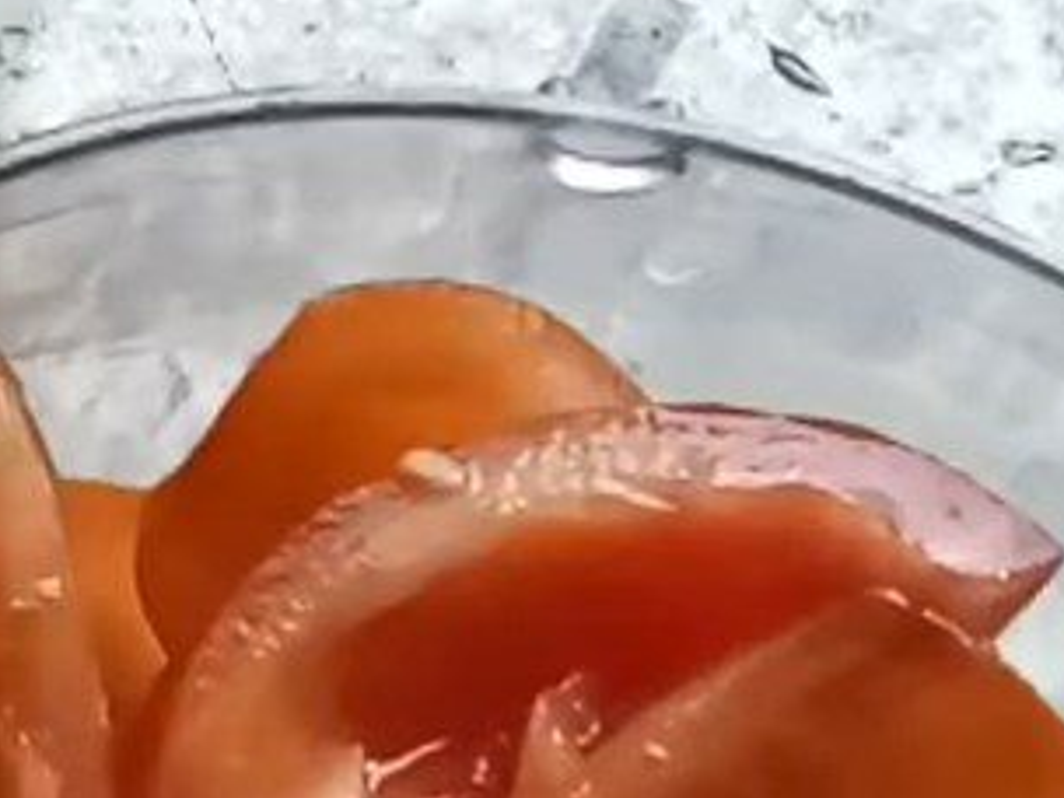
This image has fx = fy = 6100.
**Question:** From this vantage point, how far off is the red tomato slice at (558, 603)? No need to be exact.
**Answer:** ~0.45 m.

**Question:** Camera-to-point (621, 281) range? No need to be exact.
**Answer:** ~0.50 m.

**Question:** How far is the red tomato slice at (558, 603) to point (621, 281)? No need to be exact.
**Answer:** ~0.06 m.

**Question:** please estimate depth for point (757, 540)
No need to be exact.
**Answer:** ~0.44 m.

